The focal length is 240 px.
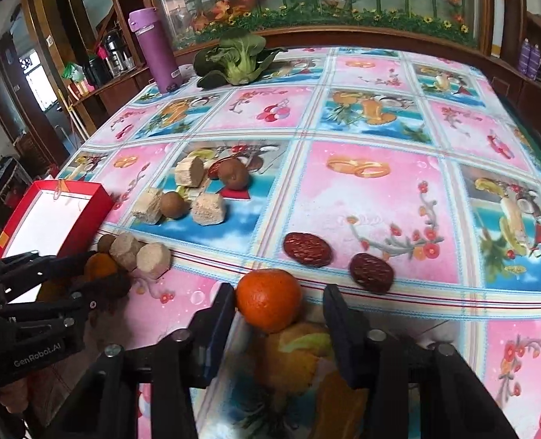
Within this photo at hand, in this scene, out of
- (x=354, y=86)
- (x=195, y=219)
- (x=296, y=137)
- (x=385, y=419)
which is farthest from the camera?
(x=354, y=86)

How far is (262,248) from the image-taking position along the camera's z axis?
0.16 metres

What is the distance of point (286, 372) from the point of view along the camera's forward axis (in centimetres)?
10.8

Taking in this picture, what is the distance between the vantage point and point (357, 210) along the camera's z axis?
16.5 cm

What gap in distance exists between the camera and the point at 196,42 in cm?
107.9

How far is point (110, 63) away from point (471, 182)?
6.623 ft

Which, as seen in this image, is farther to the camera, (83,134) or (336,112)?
(83,134)

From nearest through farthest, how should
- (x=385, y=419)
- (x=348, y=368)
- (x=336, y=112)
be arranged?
(x=385, y=419) → (x=348, y=368) → (x=336, y=112)

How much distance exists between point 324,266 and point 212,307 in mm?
74

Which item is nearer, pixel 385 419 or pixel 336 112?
pixel 385 419

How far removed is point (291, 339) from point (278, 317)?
22 millimetres

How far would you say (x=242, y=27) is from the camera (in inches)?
38.39

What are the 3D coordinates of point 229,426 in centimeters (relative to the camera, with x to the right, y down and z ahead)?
(-2.3, 11.0, 9.2)

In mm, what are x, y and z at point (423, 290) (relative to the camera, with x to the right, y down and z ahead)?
(92, 42, 119)

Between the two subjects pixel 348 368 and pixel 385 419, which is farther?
pixel 348 368

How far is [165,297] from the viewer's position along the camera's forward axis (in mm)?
148

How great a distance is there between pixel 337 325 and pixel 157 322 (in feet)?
0.38

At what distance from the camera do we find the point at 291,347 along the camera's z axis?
11.6cm

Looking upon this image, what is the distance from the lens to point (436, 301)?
0.369ft

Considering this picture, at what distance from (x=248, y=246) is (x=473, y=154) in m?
0.24

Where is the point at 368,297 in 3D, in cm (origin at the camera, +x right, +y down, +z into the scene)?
(5.7, 4.5, 12.6)

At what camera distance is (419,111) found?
0.24 m
